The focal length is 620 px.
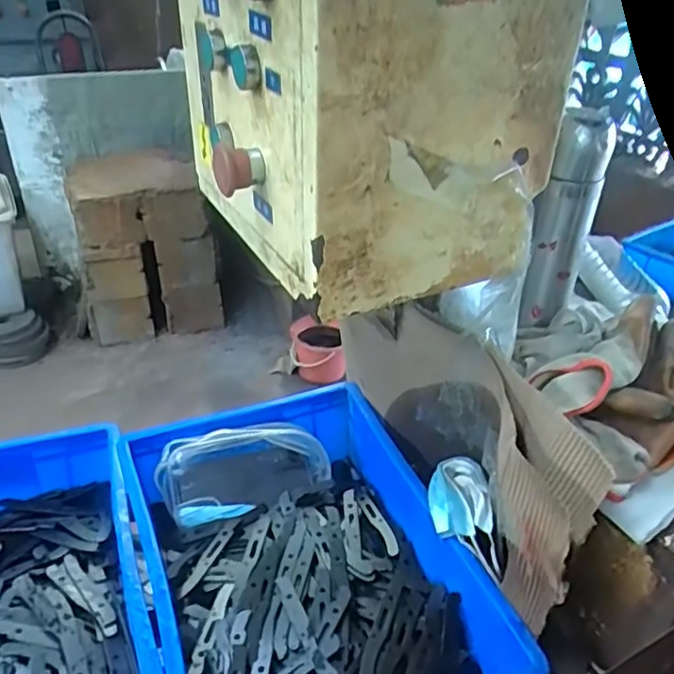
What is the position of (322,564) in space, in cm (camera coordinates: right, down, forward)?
(-1.6, 24.5, 67.1)

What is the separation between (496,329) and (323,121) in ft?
0.867

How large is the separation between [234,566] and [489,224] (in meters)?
0.457

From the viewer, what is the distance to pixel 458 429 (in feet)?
2.161

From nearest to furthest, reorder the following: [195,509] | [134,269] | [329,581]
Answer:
1. [329,581]
2. [195,509]
3. [134,269]

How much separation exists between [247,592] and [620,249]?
0.680 m

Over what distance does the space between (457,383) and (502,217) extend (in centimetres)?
20.1

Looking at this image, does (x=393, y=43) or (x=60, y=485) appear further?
(x=60, y=485)

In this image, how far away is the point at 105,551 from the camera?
0.695 m

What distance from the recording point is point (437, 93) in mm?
410

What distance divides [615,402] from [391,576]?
30.5cm

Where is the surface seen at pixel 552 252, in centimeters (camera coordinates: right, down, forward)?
(20.8, -8.2, 60.1)

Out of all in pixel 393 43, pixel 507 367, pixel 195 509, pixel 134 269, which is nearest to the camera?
pixel 393 43

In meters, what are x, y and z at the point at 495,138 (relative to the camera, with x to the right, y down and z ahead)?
(0.114, -0.143, 0.449)

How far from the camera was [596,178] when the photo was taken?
56.1 centimetres

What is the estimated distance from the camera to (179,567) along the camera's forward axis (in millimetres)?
676

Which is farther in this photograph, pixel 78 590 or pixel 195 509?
pixel 195 509

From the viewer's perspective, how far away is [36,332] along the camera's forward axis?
2140 millimetres

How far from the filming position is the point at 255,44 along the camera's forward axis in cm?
44.2

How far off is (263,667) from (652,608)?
344 mm

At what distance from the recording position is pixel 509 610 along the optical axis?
0.568m

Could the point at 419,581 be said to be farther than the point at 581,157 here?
Yes

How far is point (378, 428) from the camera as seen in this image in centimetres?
81.0
